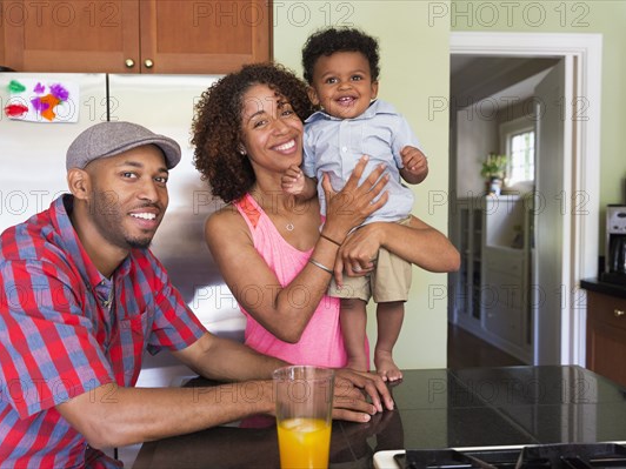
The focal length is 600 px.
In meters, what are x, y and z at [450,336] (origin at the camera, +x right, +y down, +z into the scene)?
(1.38, 1.03, 6.03)

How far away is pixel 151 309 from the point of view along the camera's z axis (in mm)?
1312

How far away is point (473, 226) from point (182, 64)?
4694 millimetres

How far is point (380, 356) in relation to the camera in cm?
144

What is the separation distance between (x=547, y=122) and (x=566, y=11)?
70 centimetres

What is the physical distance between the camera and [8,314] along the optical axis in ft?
3.08

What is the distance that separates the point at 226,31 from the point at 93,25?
0.50 metres

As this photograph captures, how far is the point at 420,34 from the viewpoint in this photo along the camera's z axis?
2.24m

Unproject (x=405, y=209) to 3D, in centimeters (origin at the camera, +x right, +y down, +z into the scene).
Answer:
(24, -6, 152)

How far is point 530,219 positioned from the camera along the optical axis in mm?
4905

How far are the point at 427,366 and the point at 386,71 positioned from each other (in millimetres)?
1134

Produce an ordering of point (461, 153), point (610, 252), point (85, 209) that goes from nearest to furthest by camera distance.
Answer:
point (85, 209), point (610, 252), point (461, 153)

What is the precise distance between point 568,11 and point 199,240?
2.33 m

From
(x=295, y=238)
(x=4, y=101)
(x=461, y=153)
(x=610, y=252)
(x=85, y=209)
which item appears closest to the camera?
(x=85, y=209)

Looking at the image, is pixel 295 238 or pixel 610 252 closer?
pixel 295 238

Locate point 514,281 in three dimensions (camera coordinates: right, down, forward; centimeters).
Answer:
(178, 41, 526)

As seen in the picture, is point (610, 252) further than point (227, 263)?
Yes

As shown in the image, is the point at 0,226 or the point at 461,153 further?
the point at 461,153

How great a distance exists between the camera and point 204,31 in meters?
2.25

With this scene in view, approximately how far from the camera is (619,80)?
10.5 ft

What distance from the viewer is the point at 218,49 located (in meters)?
2.26

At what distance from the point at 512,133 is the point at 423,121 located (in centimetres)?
460

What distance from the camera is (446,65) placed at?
225 cm
